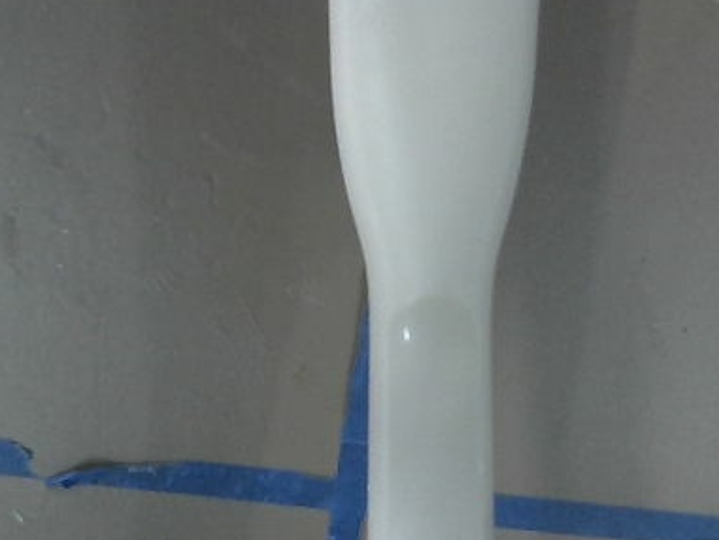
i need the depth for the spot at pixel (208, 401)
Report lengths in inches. 8.9
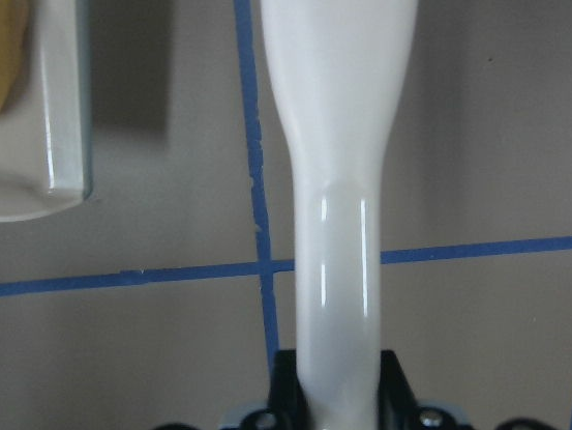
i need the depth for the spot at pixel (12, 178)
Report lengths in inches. 11.7
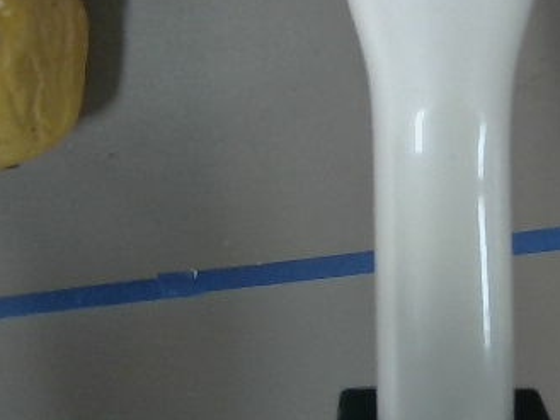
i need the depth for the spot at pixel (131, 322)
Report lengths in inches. 13.5
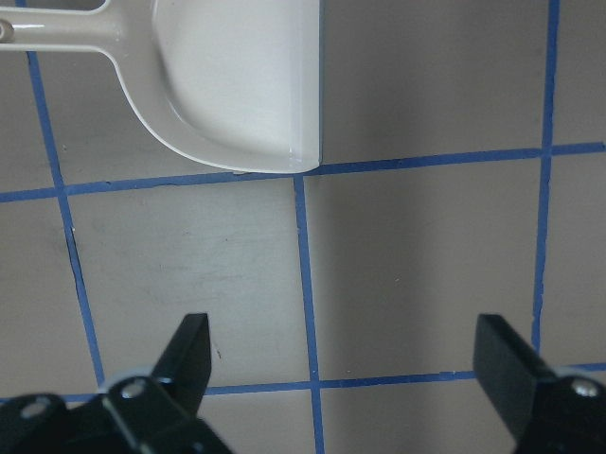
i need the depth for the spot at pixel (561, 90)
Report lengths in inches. 16.5
